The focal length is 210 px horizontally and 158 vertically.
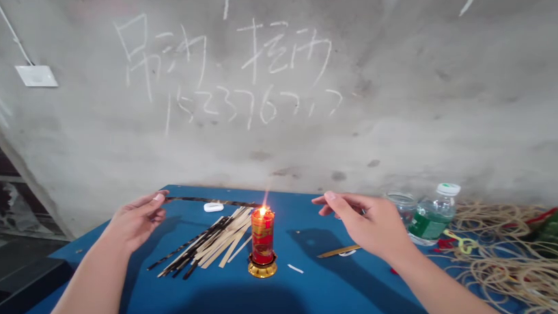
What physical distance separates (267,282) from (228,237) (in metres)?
0.154

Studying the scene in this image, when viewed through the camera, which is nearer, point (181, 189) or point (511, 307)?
point (511, 307)

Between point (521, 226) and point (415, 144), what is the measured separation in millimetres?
343

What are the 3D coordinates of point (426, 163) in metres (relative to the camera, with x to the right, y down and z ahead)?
(0.454, 0.033, 0.687)

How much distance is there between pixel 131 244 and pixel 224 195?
0.408 meters

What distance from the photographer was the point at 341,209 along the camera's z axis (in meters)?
0.268

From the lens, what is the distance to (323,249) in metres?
0.431

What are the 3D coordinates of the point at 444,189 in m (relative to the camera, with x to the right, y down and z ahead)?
(0.321, 0.085, 0.423)

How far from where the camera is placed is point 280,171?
0.752 m

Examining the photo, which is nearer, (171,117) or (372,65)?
(372,65)

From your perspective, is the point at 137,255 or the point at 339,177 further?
the point at 339,177

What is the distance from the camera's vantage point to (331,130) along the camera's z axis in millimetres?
675

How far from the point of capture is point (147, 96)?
2.258 ft

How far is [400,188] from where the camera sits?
718mm

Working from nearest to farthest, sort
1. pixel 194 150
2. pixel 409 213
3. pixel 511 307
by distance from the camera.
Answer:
pixel 511 307
pixel 409 213
pixel 194 150

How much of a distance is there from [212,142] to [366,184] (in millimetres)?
556

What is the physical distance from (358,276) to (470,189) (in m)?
0.602

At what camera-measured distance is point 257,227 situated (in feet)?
1.037

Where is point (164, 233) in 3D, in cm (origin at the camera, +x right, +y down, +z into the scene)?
(-26.9, 23.9, 45.8)

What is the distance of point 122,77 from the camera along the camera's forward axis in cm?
66.9

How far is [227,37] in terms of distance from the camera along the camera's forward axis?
609 millimetres

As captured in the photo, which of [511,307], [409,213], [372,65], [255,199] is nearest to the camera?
[511,307]

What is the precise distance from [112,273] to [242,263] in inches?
8.29
